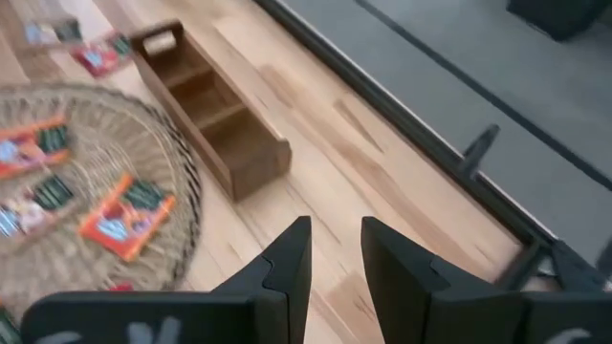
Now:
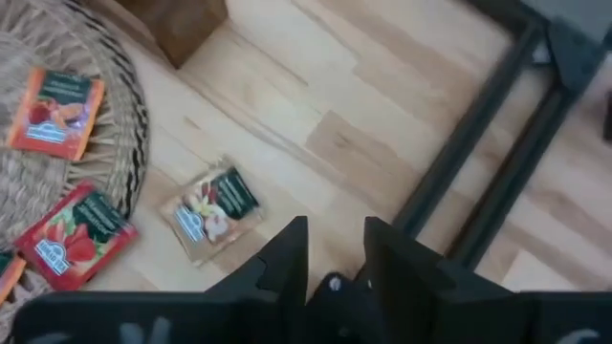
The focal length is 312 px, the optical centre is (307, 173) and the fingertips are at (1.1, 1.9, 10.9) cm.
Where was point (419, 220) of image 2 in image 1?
out of view
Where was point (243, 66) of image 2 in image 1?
[289, 214]
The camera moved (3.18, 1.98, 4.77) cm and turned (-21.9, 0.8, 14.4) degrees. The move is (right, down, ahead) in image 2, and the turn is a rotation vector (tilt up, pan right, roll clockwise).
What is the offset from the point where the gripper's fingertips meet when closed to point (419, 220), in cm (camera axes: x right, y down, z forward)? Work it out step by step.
In image 1: out of view, so can't triangulate
Depth by eye ≈ 26.4 cm
Right of the camera = (x − centre x) × depth / focal length = (419 − 307) × 26.4 / 312 = 9.5 cm
Down from the camera = (y − centre y) × depth / focal length = (220 − 173) × 26.4 / 312 = 4.0 cm
Offset = (right, down, depth) − fingertips = (9.5, 4.0, 26.4) − (1.1, 1.9, 10.9) = (8.4, 2.1, 15.5) cm
If I closed now, would that point be between the fingertips? no
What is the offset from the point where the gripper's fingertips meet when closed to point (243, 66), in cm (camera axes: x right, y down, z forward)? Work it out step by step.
In image 1: (289, 214)
Lens distortion: small
With the camera's turn undone = (289, 214) rotated by (21.9, -0.8, -14.4) degrees = (280, 98)
Parallax in x = 280 − 243 = 37 px
Pixels from centre = 280 − 307 = -27 px
Depth = (focal length × move right − pixels from centre × move ahead) / parallax = (312 × 3.18 − (-27) × 4.77) / 37 = (992.16 − (-128.79)) / 37 = 1120.95 / 37 = 30.3 cm
Right of the camera = (x − centre x) × depth / focal length = (243 − 307) × 30.3 / 312 = -6.2 cm
Down from the camera = (y − centre y) × depth / focal length = (66 − 173) × 30.3 / 312 = -10.4 cm
Offset = (right, down, depth) − fingertips = (-6.2, -10.4, 30.3) − (1.1, 1.9, 10.9) = (-7.3, -12.3, 19.4) cm
If I closed now, would that point be between the fingertips? no
